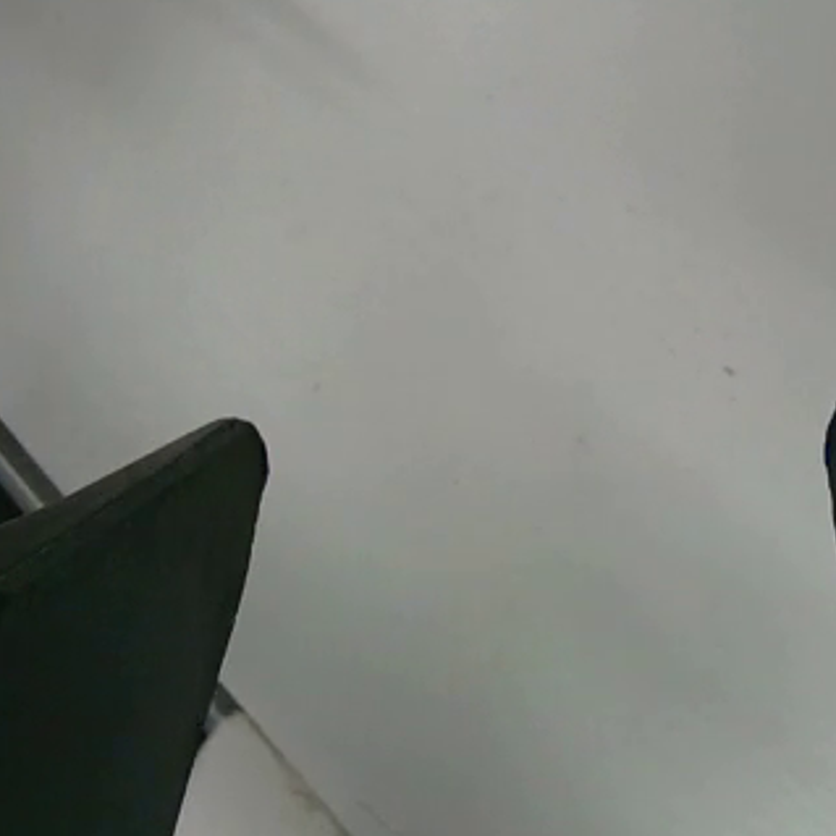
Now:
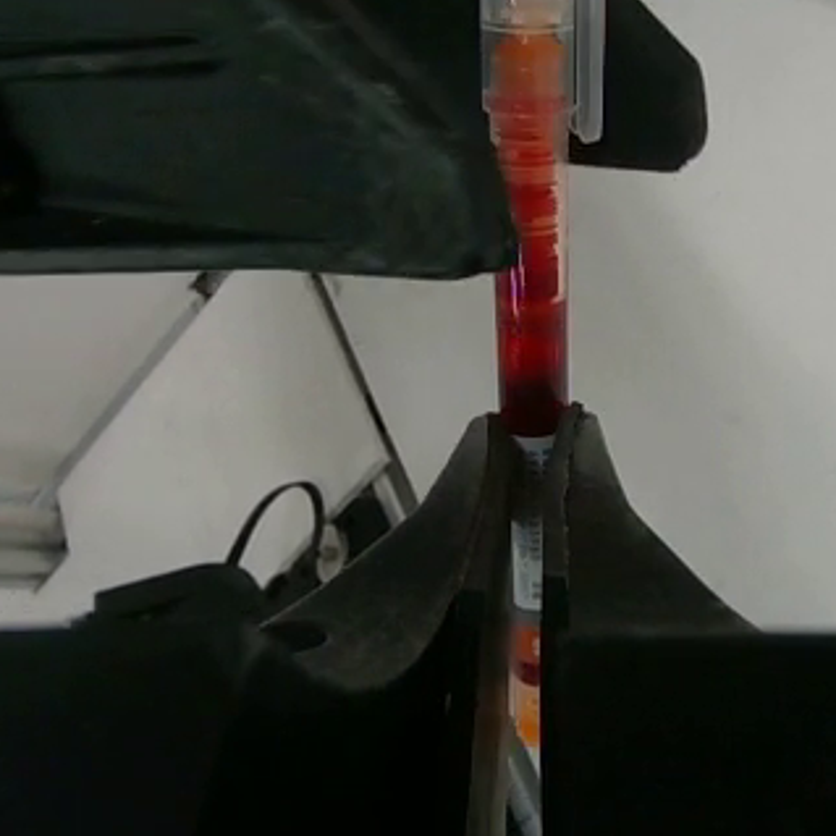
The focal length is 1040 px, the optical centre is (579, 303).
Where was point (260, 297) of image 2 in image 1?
out of view
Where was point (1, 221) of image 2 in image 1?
moved
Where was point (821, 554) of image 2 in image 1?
[398, 326]
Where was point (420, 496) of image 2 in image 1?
[7, 422]
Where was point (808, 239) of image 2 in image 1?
[331, 49]
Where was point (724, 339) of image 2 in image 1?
[274, 164]
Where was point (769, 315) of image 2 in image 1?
[310, 128]
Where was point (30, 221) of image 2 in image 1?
moved
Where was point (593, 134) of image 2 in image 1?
moved
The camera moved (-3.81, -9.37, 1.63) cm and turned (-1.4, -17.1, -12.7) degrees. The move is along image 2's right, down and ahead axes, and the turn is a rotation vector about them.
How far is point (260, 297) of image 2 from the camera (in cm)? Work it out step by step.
In image 1: out of view, so can't triangulate
Estimated depth: about 61.9 cm
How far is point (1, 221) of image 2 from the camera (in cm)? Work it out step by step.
In image 1: it moved, so can't triangulate
Estimated depth: about 13.1 cm
